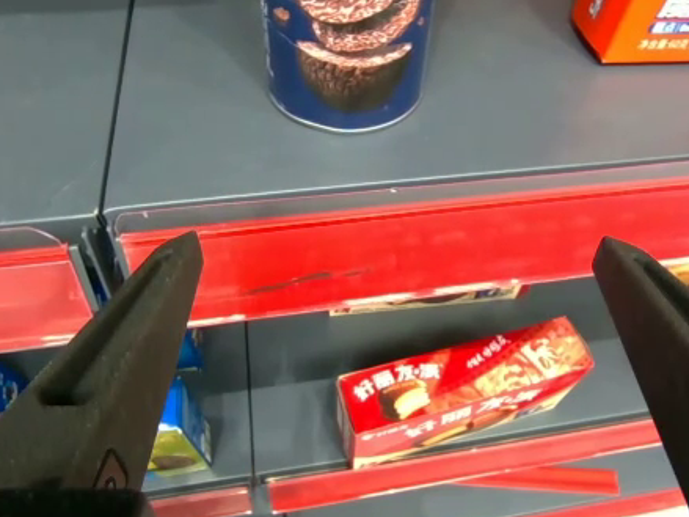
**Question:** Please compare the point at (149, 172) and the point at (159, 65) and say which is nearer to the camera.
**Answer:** The point at (149, 172)

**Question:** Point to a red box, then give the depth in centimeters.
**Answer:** (470, 395), 44.5 centimetres

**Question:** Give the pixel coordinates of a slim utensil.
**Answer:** Not visible

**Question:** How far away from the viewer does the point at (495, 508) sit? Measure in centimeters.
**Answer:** 59.1 centimetres

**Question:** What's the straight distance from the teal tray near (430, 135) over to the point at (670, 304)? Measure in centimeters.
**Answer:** Not in view

